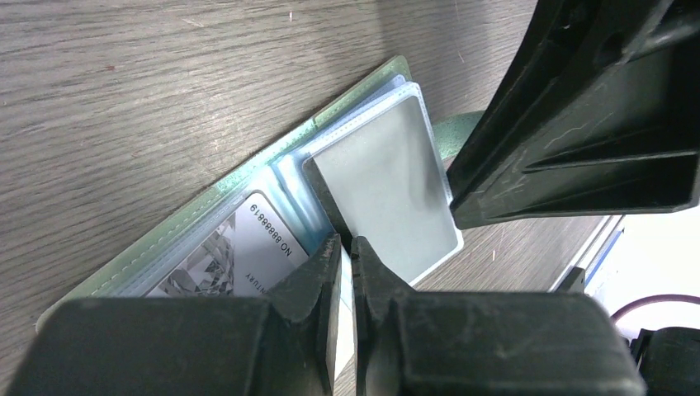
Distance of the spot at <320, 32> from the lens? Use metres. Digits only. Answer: 0.135
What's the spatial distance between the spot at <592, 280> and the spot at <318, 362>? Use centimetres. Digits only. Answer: 50.6
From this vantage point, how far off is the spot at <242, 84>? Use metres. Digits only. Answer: 0.118
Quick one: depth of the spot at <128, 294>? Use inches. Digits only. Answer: 4.0
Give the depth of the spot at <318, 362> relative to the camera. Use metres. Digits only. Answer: 0.067
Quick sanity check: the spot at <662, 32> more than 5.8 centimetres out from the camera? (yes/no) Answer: yes
